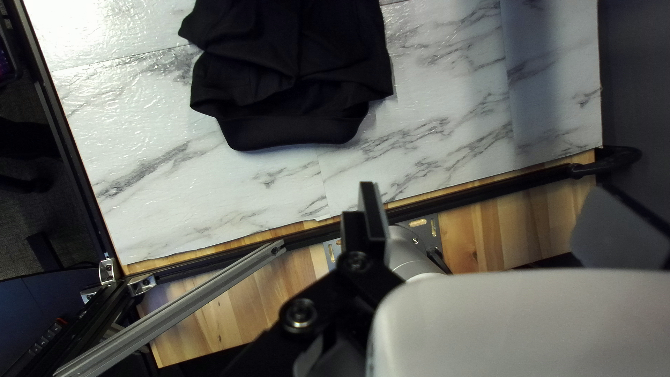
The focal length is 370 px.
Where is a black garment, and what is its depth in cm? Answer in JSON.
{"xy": [291, 69], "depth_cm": 47.7}
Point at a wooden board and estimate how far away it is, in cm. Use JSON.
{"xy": [503, 232], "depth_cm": 61.1}
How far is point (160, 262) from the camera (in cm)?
53.0
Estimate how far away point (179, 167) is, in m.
0.51
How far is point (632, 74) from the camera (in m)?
0.56
